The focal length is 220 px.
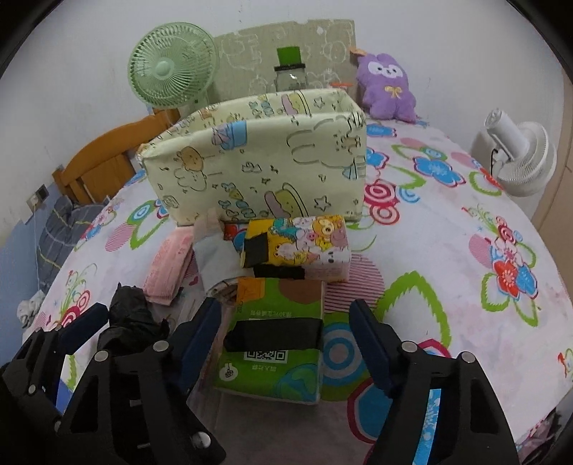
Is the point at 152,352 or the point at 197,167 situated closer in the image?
the point at 152,352

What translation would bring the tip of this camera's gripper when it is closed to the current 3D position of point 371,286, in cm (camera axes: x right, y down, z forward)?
(6.0, -0.7, 1.6)

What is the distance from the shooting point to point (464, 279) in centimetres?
13.0

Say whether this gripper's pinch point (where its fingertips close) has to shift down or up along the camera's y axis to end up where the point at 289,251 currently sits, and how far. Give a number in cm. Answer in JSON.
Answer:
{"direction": "up", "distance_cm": 3.2}

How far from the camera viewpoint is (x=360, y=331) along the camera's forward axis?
9.3 centimetres

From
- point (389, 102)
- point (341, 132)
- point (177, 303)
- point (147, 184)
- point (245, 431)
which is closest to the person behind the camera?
point (245, 431)

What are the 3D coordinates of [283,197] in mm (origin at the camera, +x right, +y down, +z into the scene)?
(-1, -39, 180)

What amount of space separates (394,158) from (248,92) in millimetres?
489

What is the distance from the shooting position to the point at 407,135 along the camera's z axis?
335 millimetres

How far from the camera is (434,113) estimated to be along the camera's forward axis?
48.1cm

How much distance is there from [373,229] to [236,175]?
0.412 ft

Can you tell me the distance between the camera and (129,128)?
0.558 metres

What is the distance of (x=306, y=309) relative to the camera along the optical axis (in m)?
0.116

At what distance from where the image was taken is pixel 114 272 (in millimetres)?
198

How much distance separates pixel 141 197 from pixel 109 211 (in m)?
0.080

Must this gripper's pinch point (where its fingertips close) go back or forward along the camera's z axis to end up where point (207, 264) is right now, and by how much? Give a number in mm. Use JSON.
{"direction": "forward", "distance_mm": 33}

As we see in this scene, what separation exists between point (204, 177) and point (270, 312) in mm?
125

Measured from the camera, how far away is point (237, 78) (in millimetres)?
493

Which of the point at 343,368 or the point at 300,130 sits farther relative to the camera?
the point at 300,130

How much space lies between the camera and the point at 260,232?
6.42 inches

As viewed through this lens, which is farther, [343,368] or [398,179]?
[398,179]

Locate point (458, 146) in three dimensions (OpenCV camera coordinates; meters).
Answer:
(0.341, -0.194, 0.300)

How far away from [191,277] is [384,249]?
0.163m

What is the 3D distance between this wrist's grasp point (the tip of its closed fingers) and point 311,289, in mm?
19

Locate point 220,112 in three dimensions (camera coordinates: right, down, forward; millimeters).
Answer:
(-90, -184, 257)

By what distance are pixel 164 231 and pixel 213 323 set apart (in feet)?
0.578

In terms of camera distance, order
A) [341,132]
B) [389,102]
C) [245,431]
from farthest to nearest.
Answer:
[389,102]
[341,132]
[245,431]
